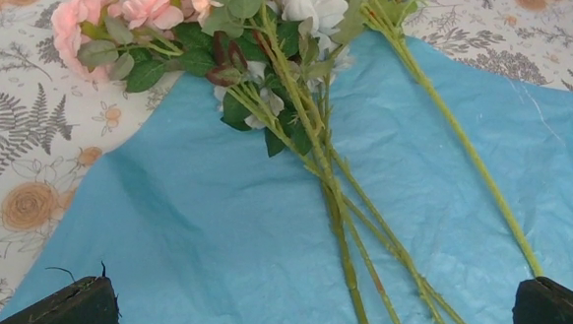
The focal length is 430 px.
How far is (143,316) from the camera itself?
0.294 m

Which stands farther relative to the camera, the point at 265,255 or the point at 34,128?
the point at 34,128

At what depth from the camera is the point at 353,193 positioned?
0.360m

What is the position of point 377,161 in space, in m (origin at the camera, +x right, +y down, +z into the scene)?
(0.081, -0.001, 0.375)

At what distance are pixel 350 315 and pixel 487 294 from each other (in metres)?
0.111

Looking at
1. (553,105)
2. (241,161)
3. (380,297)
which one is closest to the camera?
(380,297)

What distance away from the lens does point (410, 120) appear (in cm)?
39.7

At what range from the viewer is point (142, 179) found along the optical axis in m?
0.347

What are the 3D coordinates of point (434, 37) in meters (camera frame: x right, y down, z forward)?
(0.163, -0.136, 0.455)

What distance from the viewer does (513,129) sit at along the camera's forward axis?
39.6 centimetres

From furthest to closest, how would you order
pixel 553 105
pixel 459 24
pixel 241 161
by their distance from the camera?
pixel 459 24
pixel 553 105
pixel 241 161

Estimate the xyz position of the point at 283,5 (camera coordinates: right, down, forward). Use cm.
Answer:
(-0.3, -13.9, 37.4)

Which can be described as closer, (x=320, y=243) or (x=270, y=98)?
(x=320, y=243)

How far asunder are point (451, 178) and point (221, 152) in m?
0.203

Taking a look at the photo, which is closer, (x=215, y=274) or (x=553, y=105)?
(x=215, y=274)

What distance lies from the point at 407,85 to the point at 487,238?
0.164m

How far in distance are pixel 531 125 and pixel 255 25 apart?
0.276 metres

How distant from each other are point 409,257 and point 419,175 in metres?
0.077

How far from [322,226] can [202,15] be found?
204 millimetres

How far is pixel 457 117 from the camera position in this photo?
403 millimetres

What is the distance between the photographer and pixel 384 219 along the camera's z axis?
1.148 ft

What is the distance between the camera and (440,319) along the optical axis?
1.026ft

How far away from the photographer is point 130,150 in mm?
364
